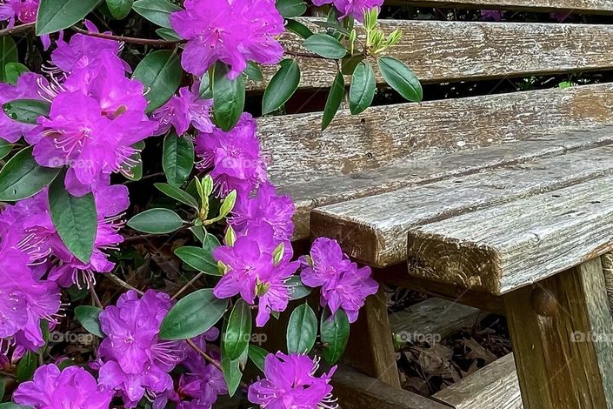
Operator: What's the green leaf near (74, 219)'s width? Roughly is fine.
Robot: About 29 millimeters.
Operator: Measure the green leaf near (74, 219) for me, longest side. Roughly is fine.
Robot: About 55 millimeters.
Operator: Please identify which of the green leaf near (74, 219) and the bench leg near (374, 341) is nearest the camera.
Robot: The green leaf.
